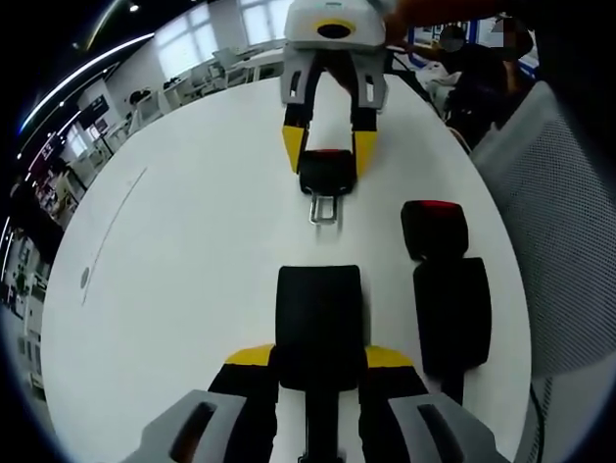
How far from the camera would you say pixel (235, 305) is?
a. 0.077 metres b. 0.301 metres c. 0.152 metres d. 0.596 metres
c
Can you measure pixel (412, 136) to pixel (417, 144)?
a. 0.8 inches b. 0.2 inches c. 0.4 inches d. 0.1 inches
a
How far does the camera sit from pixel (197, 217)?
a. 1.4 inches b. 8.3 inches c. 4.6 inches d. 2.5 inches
b
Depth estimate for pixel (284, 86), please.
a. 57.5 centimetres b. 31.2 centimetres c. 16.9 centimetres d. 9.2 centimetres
c
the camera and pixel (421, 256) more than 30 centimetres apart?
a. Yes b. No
b
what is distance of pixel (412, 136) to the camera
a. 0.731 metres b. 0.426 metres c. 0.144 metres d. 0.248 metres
d
